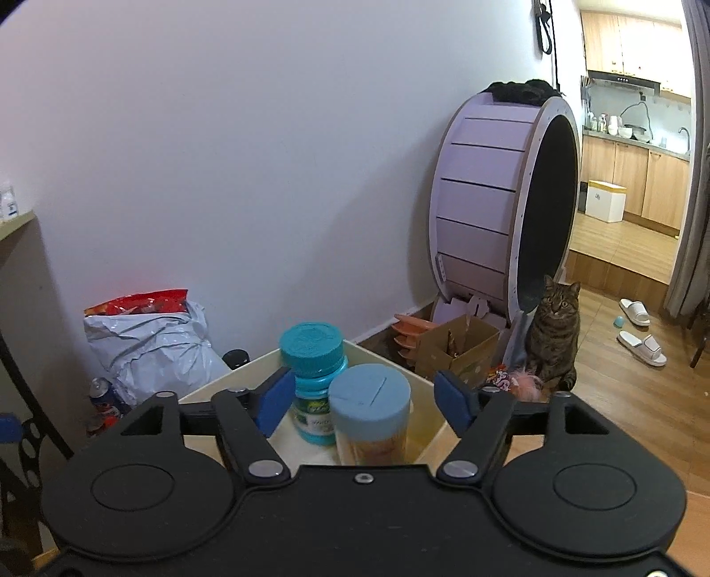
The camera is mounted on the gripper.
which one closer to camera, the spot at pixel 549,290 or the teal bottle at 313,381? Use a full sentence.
For the spot at pixel 549,290 versus the teal bottle at 313,381, closer to the camera is the teal bottle at 313,381.
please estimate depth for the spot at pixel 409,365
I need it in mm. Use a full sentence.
From the lens, the spot at pixel 409,365 is about 1032 mm away.
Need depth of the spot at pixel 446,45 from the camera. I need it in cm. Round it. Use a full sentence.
The depth of the spot at pixel 446,45 is 91 cm.
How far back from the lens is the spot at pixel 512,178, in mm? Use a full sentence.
The camera sees the spot at pixel 512,178 at a depth of 747 mm.
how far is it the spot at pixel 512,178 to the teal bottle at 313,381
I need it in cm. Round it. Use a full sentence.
The estimated distance from the teal bottle at 313,381 to the spot at pixel 512,178 is 76 cm.
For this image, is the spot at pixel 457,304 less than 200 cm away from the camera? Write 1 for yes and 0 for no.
1
